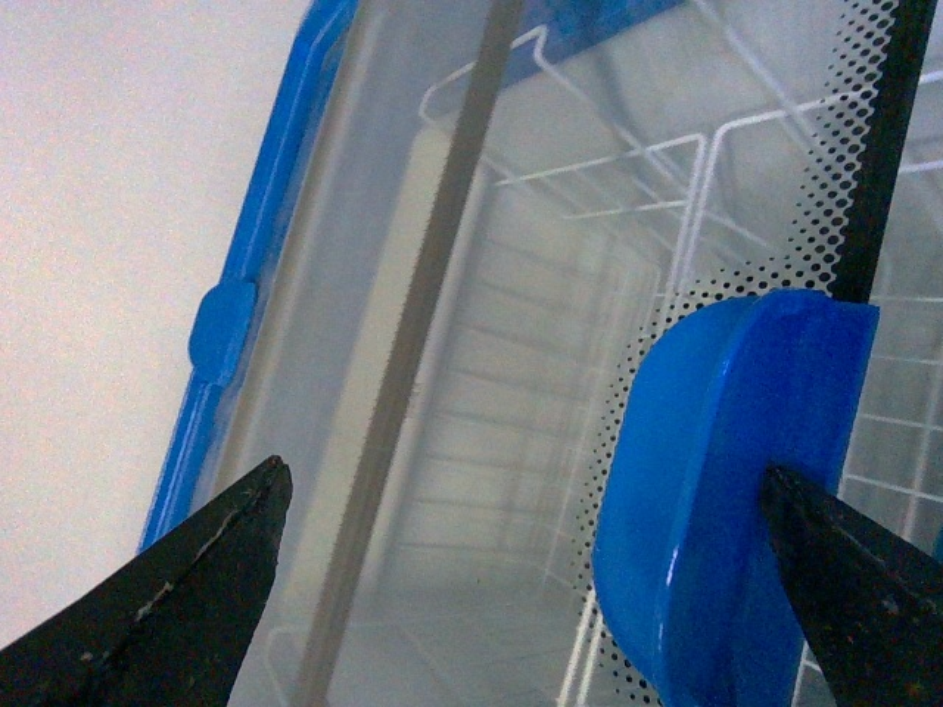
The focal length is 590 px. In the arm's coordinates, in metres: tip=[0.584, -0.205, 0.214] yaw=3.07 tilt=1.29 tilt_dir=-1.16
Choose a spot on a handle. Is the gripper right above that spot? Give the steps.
Handle: pixel (737, 485)
Going straight down, the gripper lands at: (589, 500)
Error right in the picture ≈ 0.024 m
Error up in the picture ≈ -0.001 m
Picture right, in the arm's axes = (cos(yaw), sin(yaw)) = (cos(3.07), sin(3.07)) = (-0.997, 0.072)
Picture up, in the arm's axes = (-sin(yaw), cos(yaw)) = (-0.072, -0.997)
Move = error right × picture right + error up × picture up = 0.024 × (-0.997, 0.072) + (-0.001) × (-0.072, -0.997) = (-0.024, 0.003) m
Goal = tip + move = (0.584, -0.205) + (-0.024, 0.003) = (0.560, -0.202) m
Length of the move = √((-0.024)² + 0.003²) = 0.024 m
Lined up (within 0.02 m)? 0.024 ≥ 0.02, so no
